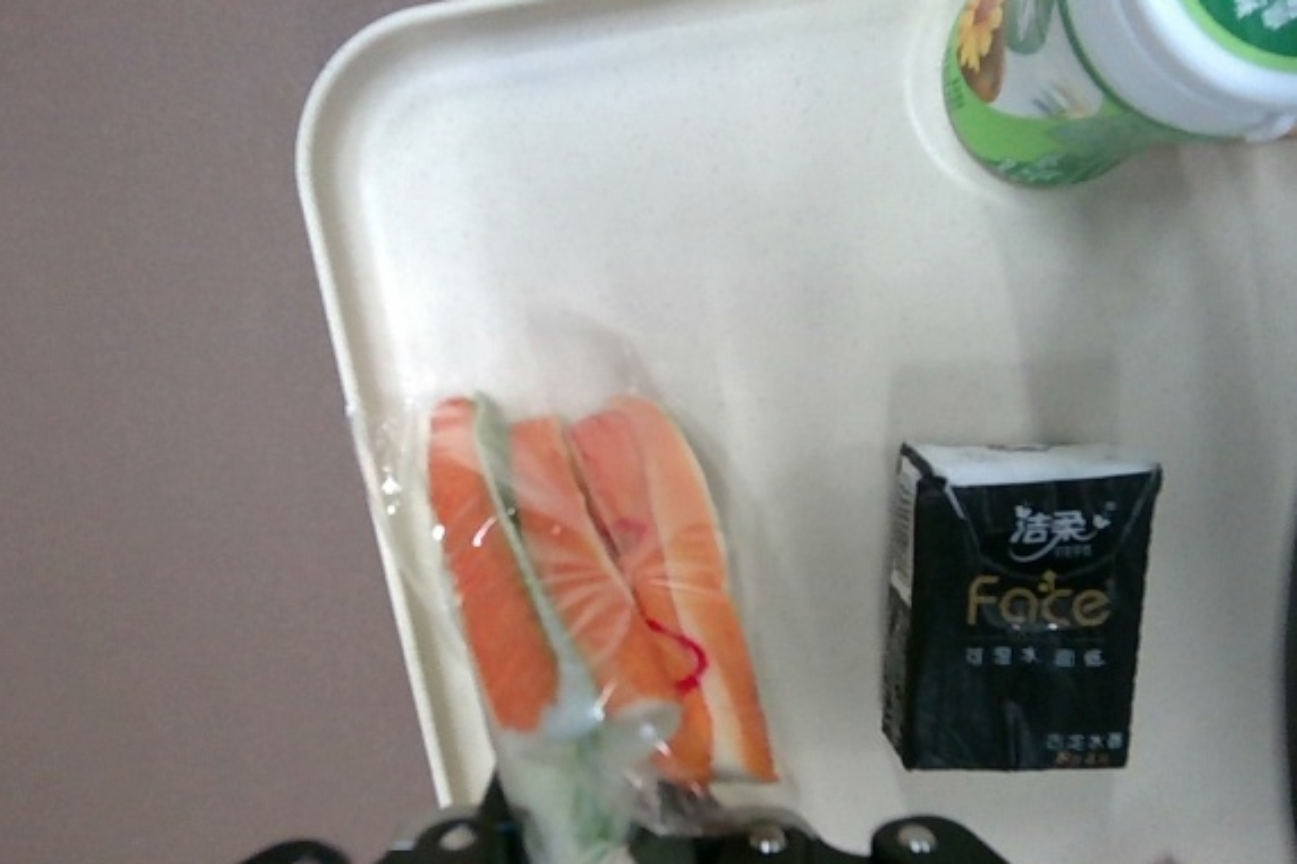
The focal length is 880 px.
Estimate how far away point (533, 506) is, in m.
0.14
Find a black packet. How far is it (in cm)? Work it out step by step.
Position in the image: (1019, 545)
Opposite edges: (1013, 770), (1028, 448)
Span in the image = sqrt((1028 - 1013)^2 + (770 - 448)^2) = 322 px
Real span: about 7.2 cm
Distance = focal length * real span / span in the image = 880 * 7.2 / 322 = 19.7 cm
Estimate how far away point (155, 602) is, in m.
0.22
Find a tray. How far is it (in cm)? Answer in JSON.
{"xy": [697, 166], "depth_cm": 20.0}
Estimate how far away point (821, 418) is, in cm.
21.0
